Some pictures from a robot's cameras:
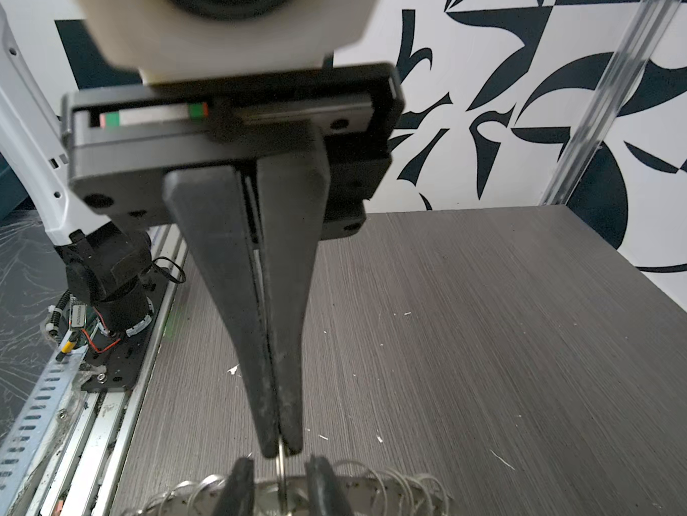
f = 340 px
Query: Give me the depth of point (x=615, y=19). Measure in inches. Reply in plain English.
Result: Around 25 inches.
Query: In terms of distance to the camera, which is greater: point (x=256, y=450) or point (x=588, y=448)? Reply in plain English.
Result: Probably point (x=588, y=448).
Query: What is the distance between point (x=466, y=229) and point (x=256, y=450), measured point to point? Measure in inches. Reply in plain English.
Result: They're about 20 inches apart.
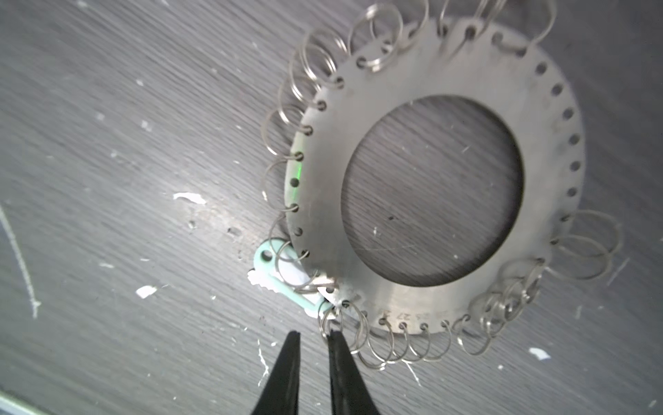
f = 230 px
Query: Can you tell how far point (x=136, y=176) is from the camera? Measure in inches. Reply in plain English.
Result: Somewhere near 5 inches.
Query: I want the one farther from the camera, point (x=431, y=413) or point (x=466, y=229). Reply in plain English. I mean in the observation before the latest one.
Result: I'd go with point (x=466, y=229).
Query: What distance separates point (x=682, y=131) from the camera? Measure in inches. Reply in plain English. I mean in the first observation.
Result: That's 24 inches.
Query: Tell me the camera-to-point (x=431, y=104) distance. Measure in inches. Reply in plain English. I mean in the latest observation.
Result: Close to 4 inches.
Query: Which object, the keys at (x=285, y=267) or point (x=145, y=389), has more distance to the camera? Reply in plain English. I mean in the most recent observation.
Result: Point (x=145, y=389) is the more distant one.
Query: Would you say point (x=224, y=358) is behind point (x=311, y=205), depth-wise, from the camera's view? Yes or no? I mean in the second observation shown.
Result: yes
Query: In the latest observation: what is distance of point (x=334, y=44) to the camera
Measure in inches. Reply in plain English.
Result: The depth is 4 inches.
